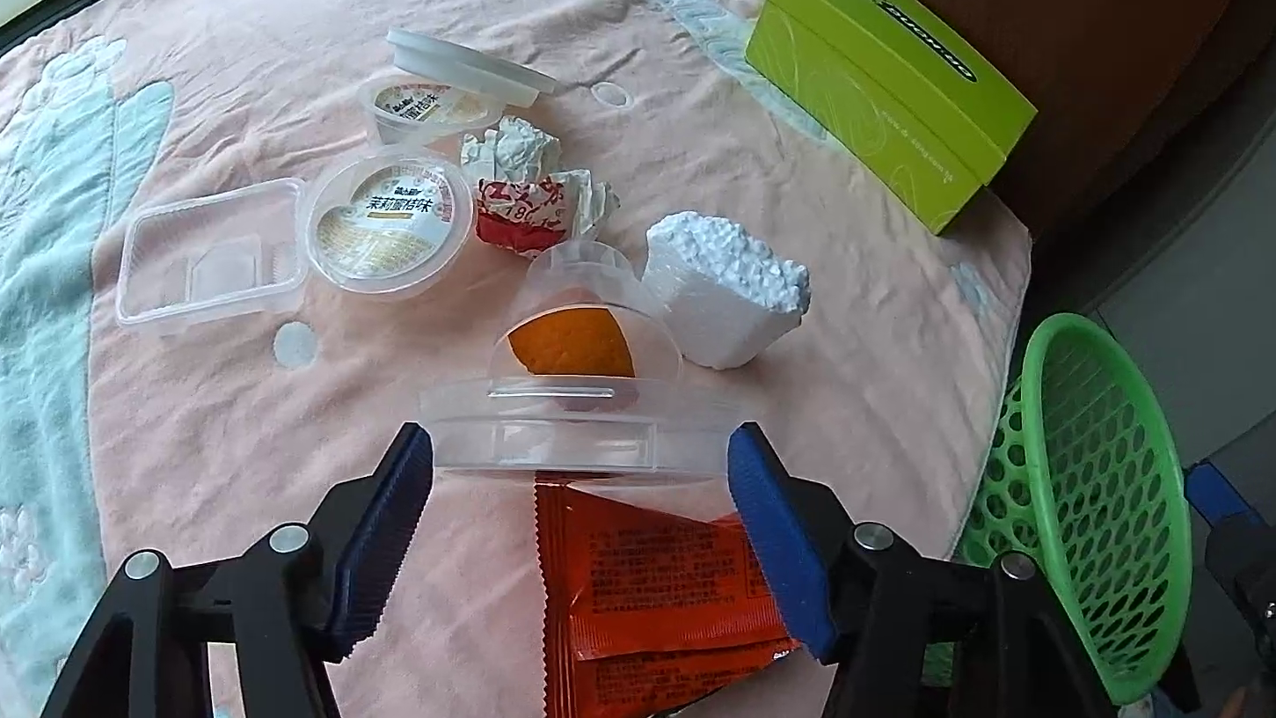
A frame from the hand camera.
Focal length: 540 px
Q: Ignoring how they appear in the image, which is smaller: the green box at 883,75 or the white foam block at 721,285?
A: The white foam block
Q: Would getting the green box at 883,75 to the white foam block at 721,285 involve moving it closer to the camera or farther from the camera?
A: Closer
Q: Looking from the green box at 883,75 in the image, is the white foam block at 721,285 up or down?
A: Down
